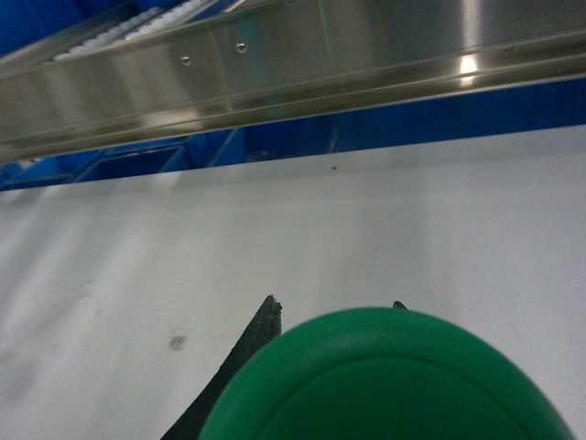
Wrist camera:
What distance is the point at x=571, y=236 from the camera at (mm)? 281 millimeters
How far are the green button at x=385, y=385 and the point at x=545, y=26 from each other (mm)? 299 millimeters
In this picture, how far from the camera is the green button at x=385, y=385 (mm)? 61 millimeters
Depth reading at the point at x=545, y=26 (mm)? 253 millimeters
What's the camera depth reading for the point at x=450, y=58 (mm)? 282 millimeters
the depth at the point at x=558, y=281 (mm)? 263 millimeters
